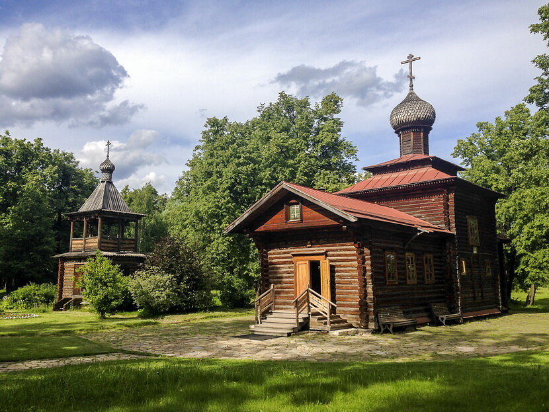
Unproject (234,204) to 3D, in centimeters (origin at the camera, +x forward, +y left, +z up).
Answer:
(3197, 267, 13)

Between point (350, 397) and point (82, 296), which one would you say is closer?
point (350, 397)

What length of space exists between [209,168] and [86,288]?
43.5 feet

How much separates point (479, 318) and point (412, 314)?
6.40 meters

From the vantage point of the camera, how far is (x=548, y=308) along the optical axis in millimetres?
32250

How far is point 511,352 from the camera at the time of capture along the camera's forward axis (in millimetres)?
13570

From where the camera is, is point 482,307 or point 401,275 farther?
point 482,307

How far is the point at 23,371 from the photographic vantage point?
1067 centimetres

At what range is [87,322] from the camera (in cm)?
2267

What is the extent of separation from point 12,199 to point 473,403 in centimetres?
4466

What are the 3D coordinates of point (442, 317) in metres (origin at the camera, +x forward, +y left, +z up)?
(21.80, -7.65, -5.08)

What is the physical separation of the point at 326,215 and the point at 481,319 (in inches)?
470

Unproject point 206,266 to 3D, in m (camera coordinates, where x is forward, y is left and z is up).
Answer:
(28.84, 4.11, -3.66)

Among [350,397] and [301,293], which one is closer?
[350,397]

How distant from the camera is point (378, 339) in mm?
16969

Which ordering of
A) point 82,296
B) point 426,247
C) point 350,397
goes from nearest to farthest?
1. point 350,397
2. point 426,247
3. point 82,296

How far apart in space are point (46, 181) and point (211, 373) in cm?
4189

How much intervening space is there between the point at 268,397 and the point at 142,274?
20166 millimetres

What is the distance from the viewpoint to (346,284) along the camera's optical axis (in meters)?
19.3

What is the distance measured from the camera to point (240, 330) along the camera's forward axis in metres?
19.8

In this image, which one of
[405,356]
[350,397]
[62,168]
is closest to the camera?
[350,397]

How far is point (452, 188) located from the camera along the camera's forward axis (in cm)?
2395

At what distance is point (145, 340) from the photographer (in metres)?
16.7
